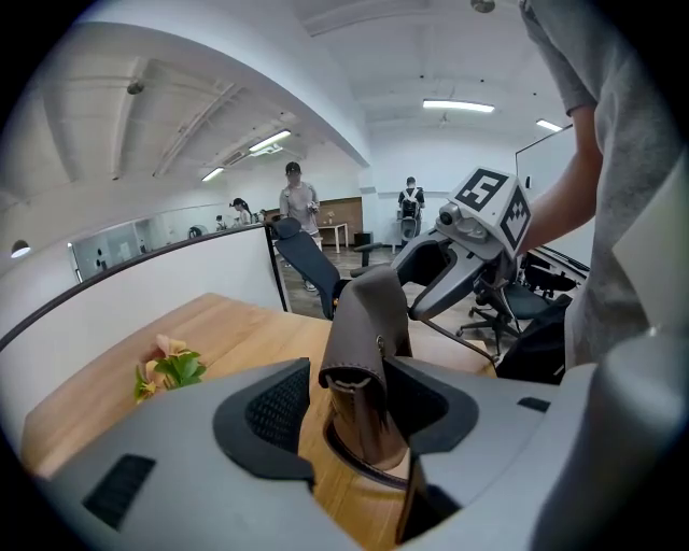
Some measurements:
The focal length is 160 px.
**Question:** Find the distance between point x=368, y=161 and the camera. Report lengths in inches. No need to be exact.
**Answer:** 129

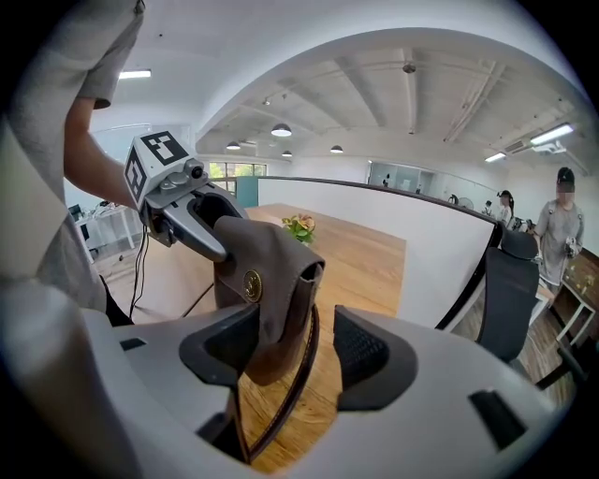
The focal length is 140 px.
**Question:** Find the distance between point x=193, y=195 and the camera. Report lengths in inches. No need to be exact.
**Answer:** 7

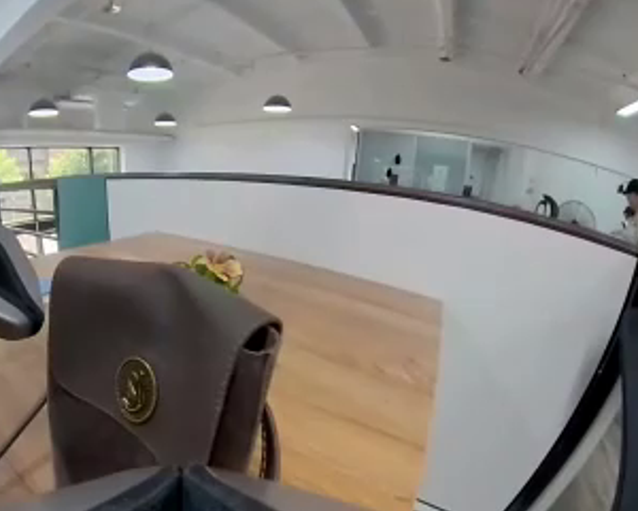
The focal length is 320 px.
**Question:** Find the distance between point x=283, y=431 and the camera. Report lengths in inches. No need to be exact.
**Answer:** 13

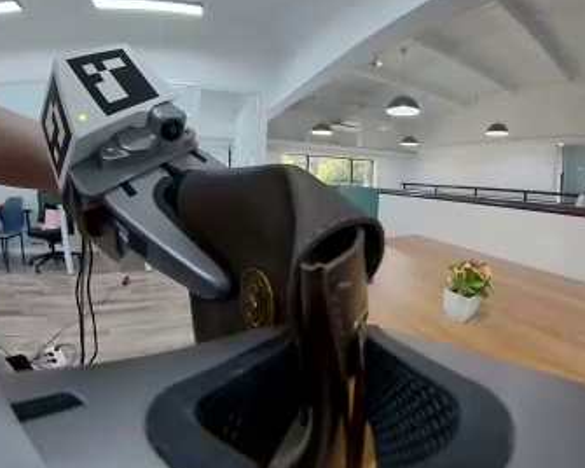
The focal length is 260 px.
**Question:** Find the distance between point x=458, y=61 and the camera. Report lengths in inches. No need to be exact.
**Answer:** 143

